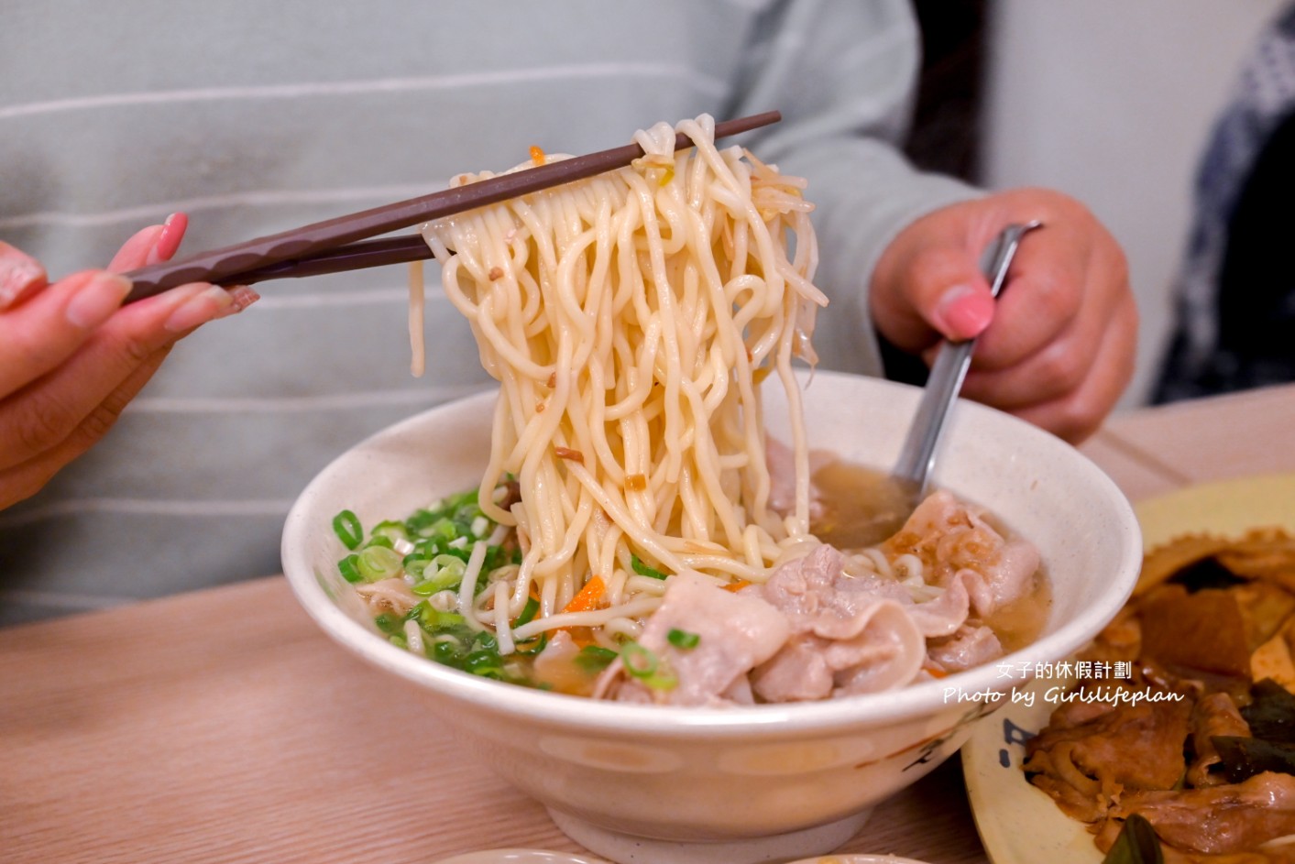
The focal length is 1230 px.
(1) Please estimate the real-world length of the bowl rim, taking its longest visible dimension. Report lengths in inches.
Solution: roughly 6 inches
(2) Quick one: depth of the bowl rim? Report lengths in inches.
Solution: roughly 9 inches
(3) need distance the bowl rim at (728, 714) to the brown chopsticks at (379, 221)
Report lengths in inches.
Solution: roughly 5 inches
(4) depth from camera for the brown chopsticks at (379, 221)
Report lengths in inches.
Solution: roughly 11 inches
